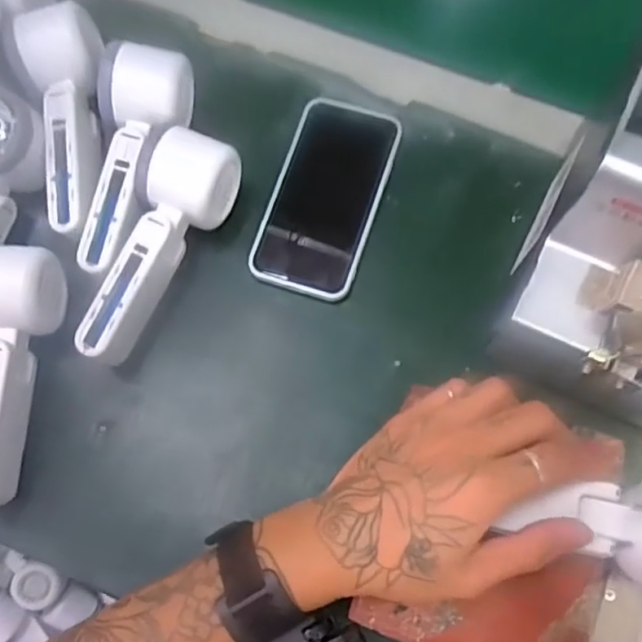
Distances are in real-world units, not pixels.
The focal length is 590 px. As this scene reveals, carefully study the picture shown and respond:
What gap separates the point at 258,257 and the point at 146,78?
0.133 m

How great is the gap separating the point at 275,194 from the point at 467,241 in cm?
13.9

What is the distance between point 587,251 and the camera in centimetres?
33.2

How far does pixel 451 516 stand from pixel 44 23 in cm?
41.2

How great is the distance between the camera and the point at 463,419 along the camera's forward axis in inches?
12.02

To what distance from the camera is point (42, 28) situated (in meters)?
0.419

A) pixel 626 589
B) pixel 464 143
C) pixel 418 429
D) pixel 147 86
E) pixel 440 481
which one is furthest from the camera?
pixel 464 143

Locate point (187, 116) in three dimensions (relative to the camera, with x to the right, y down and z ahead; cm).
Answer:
(-9.6, -14.5, 44.1)

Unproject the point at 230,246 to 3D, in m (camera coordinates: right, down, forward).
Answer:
(-0.063, -0.050, 0.414)

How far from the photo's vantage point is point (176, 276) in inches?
16.02

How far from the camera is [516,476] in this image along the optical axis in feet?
0.916

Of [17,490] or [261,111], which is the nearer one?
[17,490]

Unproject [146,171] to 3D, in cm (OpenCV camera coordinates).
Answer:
(-11.3, -9.5, 39.3)

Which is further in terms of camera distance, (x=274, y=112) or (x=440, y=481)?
(x=274, y=112)

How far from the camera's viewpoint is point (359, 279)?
16.29 inches

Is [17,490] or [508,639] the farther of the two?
[17,490]

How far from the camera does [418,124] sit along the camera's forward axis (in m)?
0.442

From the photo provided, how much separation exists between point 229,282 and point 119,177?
0.316ft

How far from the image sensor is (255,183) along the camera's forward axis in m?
0.431

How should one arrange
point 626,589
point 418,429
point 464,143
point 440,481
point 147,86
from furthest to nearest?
point 464,143, point 147,86, point 626,589, point 418,429, point 440,481

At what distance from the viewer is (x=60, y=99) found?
0.410 metres

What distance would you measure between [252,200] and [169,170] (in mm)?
65

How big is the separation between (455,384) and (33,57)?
354 millimetres
